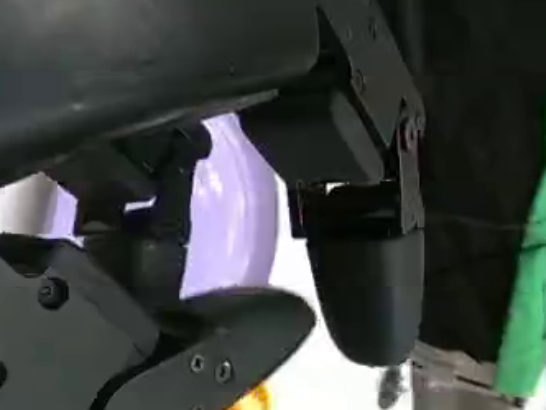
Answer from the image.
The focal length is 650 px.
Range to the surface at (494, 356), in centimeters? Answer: About 102.3 centimeters.
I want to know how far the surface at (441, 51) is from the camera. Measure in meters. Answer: Approximately 0.919 meters.
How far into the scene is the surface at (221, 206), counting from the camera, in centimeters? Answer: That's 44.8 centimeters.
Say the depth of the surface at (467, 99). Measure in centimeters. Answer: Approximately 92.3 centimeters.
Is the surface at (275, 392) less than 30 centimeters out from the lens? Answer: no
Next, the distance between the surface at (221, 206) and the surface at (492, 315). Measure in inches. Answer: Roughly 27.6 inches in a straight line.
